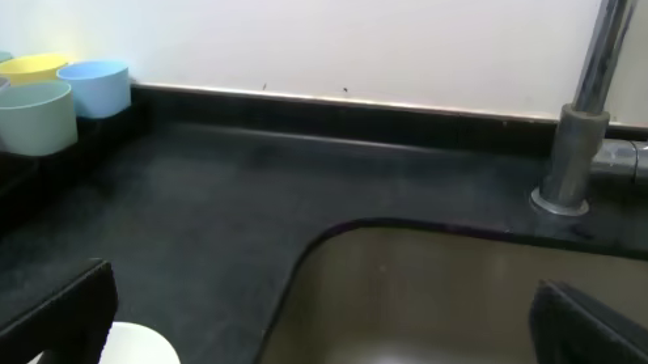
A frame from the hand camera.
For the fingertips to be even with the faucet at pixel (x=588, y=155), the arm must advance 25.0 cm.
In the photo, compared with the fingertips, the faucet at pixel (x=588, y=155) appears higher.
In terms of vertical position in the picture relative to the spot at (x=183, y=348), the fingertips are further up.
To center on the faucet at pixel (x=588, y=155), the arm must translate right.
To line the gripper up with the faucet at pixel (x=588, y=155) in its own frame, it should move 22.2 cm to the right and 10.7 cm down.
